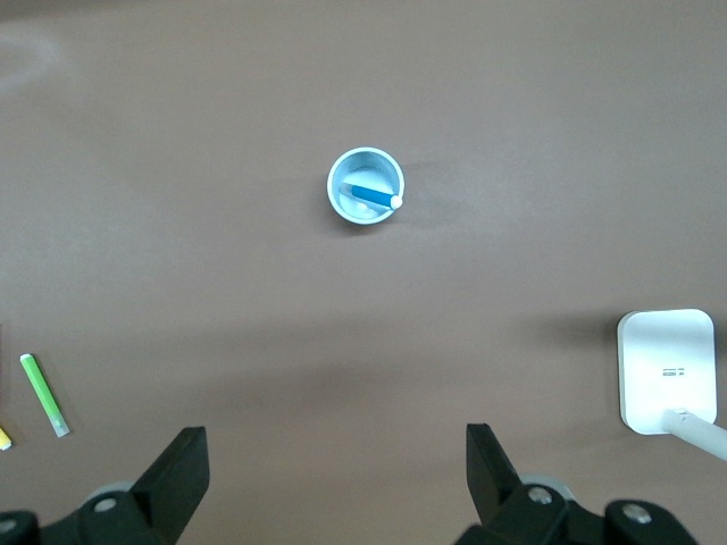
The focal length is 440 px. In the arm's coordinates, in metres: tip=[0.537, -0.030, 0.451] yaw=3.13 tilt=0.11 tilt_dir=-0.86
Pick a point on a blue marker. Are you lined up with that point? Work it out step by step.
Blue marker: pixel (372, 196)
Going straight down, the gripper lands at: (379, 306)
Offset right in the picture ≈ -0.005 m
Offset up in the picture ≈ 0.141 m
Picture right, in the arm's axes = (cos(yaw), sin(yaw)) = (cos(3.13), sin(3.13)) = (-1.000, 0.012)
Picture up, in the arm's axes = (-sin(yaw), cos(yaw)) = (-0.012, -1.000)
Move = offset right * picture right + offset up * picture up = -0.005 * (-1.000, 0.012) + 0.141 * (-0.012, -1.000) = (0.003, -0.141) m
Goal = tip + move = (0.537, -0.030) + (0.003, -0.141) = (0.540, -0.171) m
Length of the move = sqrt(0.003^2 + (-0.141)^2) = 0.141 m
Lined up (within 0.02 m)? 0.141 >= 0.02, so no
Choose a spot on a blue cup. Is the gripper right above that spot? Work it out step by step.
Blue cup: pixel (337, 181)
Going straight down, the gripper lands at: (379, 306)
Offset right in the picture ≈ -0.049 m
Offset up in the picture ≈ 0.166 m
Picture right, in the arm's axes = (cos(yaw), sin(yaw)) = (cos(3.13), sin(3.13)) = (-1.000, 0.012)
Picture up, in the arm's axes = (-sin(yaw), cos(yaw)) = (-0.012, -1.000)
Move = offset right * picture right + offset up * picture up = -0.049 * (-1.000, 0.012) + 0.166 * (-0.012, -1.000) = (0.047, -0.167) m
Goal = tip + move = (0.537, -0.030) + (0.047, -0.167) = (0.584, -0.197) m
Length of the move = sqrt(0.047^2 + (-0.167)^2) = 0.173 m
Lined up (within 0.02 m)? 0.173 >= 0.02, so no
